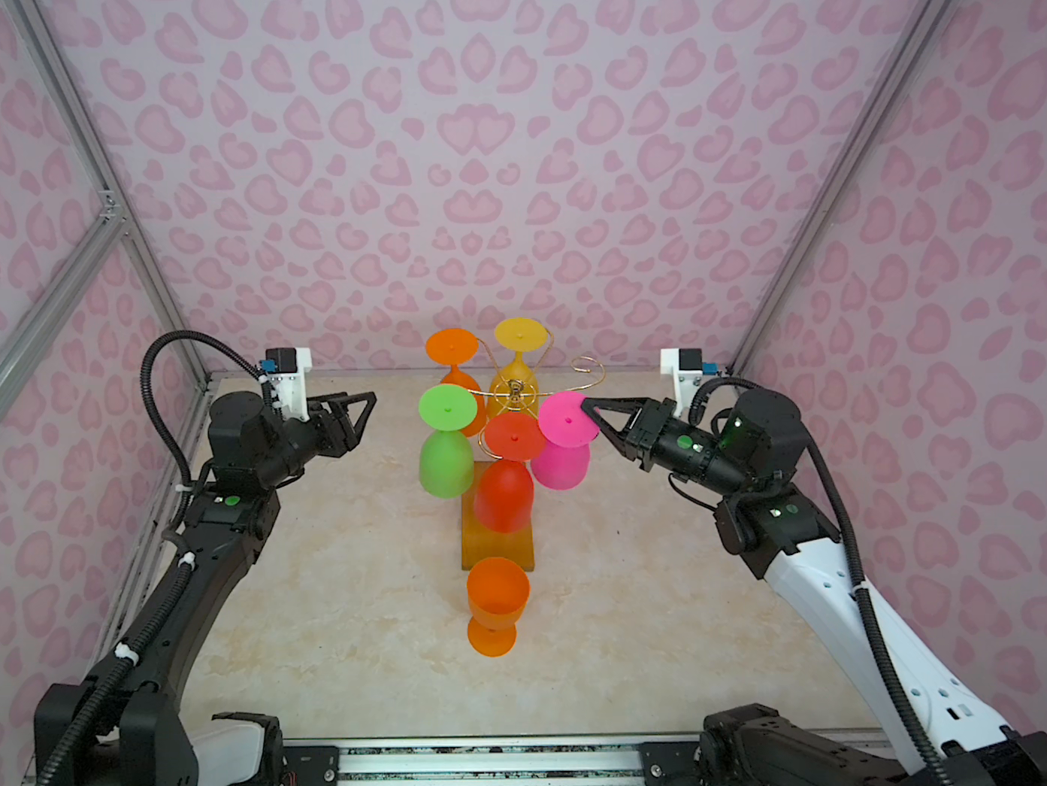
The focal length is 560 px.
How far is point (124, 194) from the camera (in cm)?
93.8
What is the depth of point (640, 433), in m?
0.612
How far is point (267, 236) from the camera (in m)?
1.015
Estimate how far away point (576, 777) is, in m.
0.759
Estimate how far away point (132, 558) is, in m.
1.004
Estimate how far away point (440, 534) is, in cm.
98.4
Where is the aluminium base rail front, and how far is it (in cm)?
(603, 777), 76.4 cm
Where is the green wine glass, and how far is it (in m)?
(444, 452), 0.771 m
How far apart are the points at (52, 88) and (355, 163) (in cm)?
43.0
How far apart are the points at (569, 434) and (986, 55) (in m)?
0.707
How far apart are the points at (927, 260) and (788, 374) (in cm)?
34.1
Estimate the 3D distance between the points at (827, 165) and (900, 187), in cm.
12.8
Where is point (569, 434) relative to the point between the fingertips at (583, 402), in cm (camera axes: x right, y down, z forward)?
-2.2, 3.8, -1.7
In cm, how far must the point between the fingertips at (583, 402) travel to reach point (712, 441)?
15.0
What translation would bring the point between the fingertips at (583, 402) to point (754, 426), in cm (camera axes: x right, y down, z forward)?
12.1, 2.7, -16.1
